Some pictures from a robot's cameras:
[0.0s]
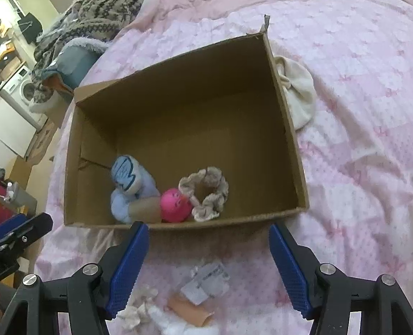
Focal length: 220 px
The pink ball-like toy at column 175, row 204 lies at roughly 25.9 centimeters from the camera.
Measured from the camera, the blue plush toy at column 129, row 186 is 26.9 centimeters away.
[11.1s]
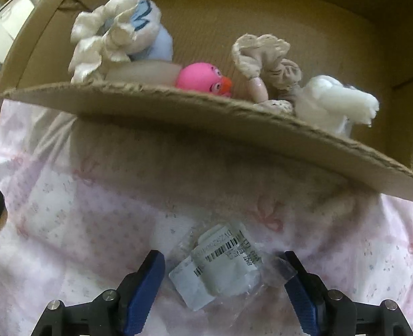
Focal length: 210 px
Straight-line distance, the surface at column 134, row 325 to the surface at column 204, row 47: 18.2 centimeters.
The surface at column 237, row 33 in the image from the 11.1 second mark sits 14.2 centimeters from the camera.
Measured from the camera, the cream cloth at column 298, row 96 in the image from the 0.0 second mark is 30.3 centimeters away.
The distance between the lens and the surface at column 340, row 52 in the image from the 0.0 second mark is 35.0 centimeters.
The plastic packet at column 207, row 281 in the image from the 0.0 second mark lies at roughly 21.5 centimeters from the camera.
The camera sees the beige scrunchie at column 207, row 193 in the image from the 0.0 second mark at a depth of 26.8 centimeters.
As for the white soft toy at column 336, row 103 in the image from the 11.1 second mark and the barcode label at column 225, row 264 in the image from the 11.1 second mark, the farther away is the barcode label.
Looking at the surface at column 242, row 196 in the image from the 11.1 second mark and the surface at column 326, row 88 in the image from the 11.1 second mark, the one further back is the surface at column 242, row 196 in the image from the 11.1 second mark.
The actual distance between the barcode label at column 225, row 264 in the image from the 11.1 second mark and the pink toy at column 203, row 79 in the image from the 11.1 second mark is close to 10.1 centimeters.
